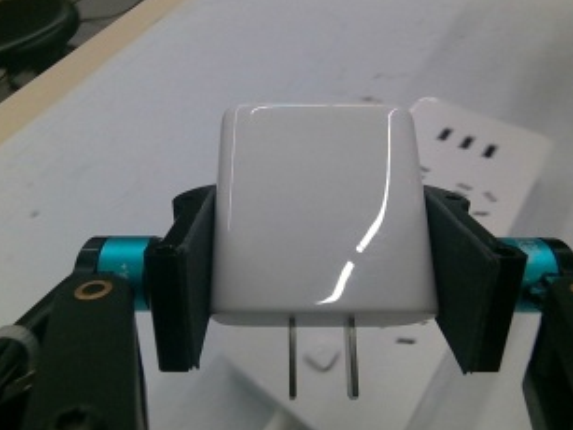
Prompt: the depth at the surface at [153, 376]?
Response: ~209 mm

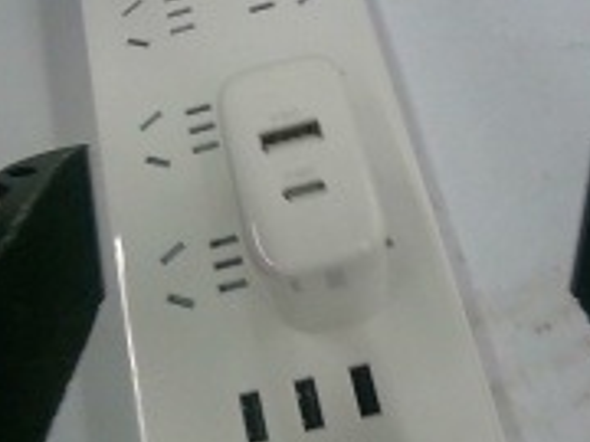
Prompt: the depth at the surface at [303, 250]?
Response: ~139 mm

